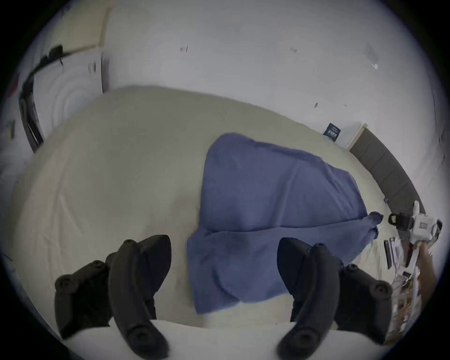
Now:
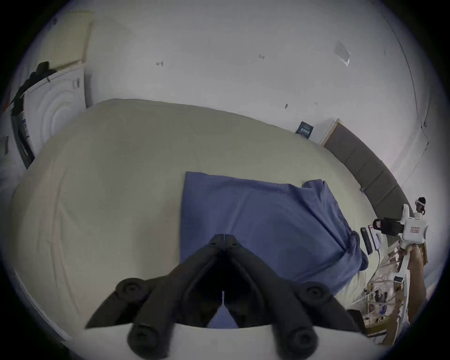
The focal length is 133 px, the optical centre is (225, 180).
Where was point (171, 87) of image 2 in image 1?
[195, 75]
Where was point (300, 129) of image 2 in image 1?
[328, 131]
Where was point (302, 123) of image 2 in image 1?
[330, 125]
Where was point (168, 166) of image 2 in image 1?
[194, 158]
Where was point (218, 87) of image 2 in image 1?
[246, 78]
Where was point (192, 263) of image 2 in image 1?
on the gripper
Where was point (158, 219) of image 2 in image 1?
[180, 226]
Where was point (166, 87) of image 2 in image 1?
[190, 75]
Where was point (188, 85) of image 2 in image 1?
[214, 74]
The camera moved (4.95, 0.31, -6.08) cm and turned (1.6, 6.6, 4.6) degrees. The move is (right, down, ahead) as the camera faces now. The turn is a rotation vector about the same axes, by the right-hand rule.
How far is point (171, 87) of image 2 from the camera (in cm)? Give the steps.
Match in image 1: (195, 75)
Lens distortion: too large to triangulate
Estimated depth ≈ 70.9 cm
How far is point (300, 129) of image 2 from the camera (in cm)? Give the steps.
Match in image 1: (328, 131)
Lens distortion: too large to triangulate
Estimated depth ≈ 104.9 cm
